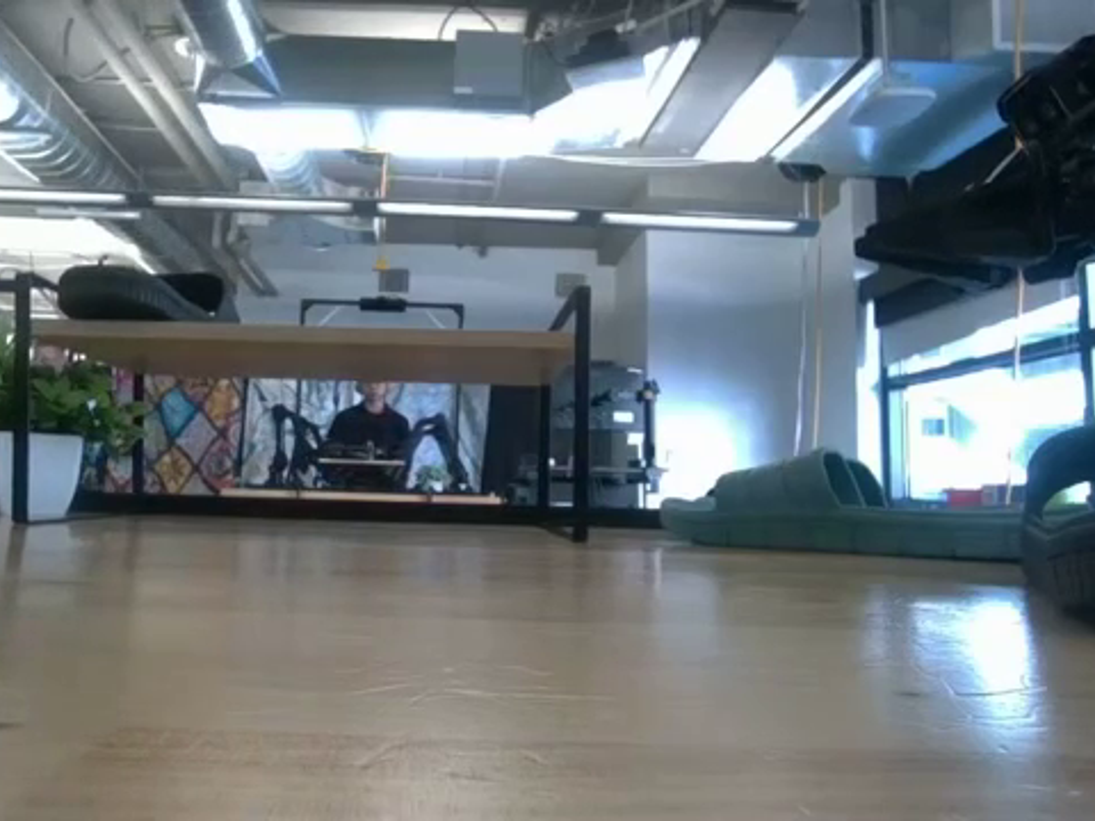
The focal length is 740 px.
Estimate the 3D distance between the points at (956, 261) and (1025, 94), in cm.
9.2
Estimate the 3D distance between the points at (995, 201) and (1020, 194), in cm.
1.1
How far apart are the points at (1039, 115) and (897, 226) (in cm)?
9.9
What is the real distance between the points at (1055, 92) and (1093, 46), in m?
0.026
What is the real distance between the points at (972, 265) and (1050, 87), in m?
0.093
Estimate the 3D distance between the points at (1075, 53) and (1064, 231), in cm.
9.7
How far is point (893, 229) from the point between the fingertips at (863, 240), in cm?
2.1
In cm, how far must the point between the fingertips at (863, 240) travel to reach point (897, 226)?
2.3
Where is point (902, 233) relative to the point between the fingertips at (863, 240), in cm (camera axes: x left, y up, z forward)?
-0.8, -0.2, -2.3
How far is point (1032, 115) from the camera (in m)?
0.405
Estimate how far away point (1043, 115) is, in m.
0.397
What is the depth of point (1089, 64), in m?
0.361
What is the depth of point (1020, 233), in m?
0.370
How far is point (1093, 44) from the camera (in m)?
0.359
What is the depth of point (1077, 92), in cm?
37.5
